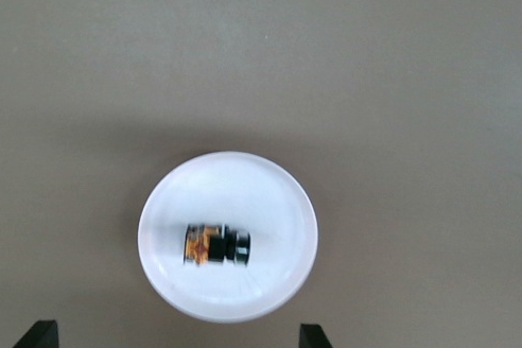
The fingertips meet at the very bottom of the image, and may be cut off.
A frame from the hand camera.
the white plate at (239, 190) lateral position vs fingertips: 44mm to the right
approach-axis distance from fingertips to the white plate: 266mm
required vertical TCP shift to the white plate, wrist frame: 23mm up
